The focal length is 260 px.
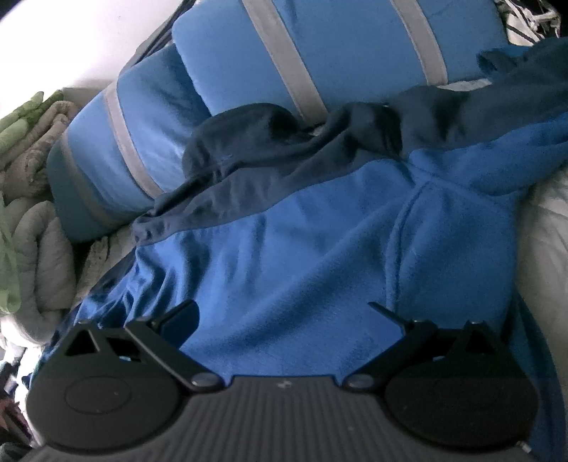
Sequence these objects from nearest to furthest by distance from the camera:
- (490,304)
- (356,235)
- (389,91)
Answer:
(490,304) → (356,235) → (389,91)

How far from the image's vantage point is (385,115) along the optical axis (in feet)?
0.903

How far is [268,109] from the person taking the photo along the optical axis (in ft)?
1.093

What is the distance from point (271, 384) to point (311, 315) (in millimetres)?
139

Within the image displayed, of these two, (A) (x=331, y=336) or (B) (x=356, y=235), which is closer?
(A) (x=331, y=336)

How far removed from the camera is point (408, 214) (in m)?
0.185

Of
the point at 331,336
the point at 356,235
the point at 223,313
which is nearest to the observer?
the point at 331,336

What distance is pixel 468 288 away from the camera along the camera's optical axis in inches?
5.12

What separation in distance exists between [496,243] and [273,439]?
16.9cm

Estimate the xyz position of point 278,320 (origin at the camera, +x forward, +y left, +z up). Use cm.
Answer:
(20.2, 0.5, -6.2)

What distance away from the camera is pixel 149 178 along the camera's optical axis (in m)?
0.484

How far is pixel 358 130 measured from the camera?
27.7cm

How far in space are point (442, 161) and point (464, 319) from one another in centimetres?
15.2

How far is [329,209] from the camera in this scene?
24.1 centimetres

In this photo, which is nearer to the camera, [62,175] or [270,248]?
[270,248]

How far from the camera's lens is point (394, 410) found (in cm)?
4.3

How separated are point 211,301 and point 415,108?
31.4 cm

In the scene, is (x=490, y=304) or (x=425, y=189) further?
(x=425, y=189)

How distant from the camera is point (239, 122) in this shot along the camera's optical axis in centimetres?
35.2

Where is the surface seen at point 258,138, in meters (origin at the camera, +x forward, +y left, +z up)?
(0.340, 0.036, 0.141)

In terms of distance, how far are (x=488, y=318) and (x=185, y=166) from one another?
426 millimetres

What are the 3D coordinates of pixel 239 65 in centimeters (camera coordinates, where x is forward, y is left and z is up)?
(36.2, 7.5, 29.2)

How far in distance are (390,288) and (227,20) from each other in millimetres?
456
